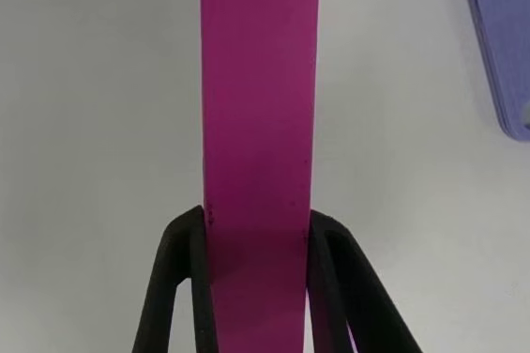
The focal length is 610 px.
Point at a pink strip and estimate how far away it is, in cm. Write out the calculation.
Location: (258, 158)
Opposite edges: (204, 210), (310, 210)
Span in the image = 310 - 204 = 106 px
Physical span ≈ 2.1 cm
Distance = focal length * physical span / span in the image = 610 * 2.1 / 106 = 12.1 cm
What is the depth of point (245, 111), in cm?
11.6
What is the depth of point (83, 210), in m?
0.206
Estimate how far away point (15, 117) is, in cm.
20.2
